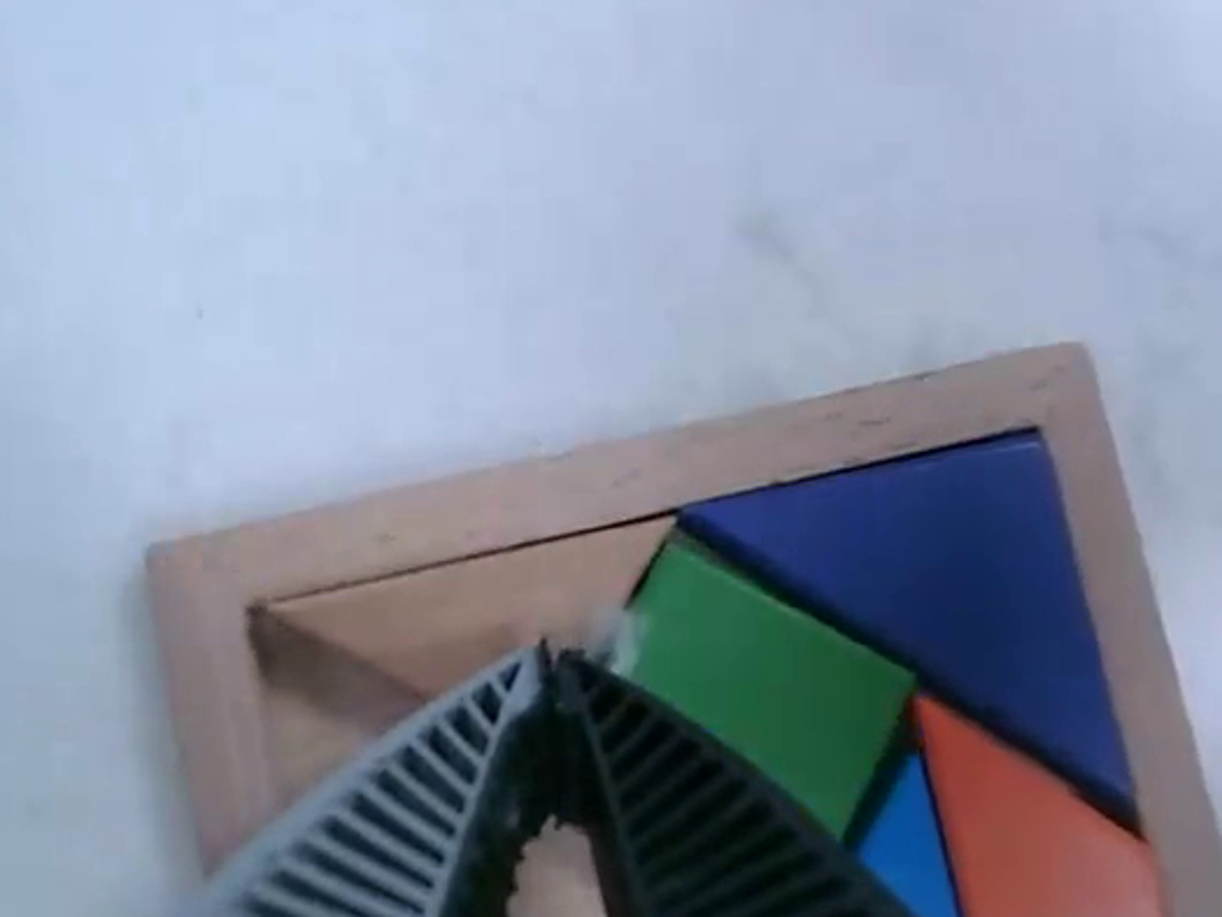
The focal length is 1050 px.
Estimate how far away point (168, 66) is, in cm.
13.9
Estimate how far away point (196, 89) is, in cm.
13.9
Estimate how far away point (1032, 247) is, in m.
0.148
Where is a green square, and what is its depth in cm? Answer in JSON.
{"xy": [801, 699], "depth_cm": 12.8}
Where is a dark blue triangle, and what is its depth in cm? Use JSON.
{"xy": [934, 555], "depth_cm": 13.1}
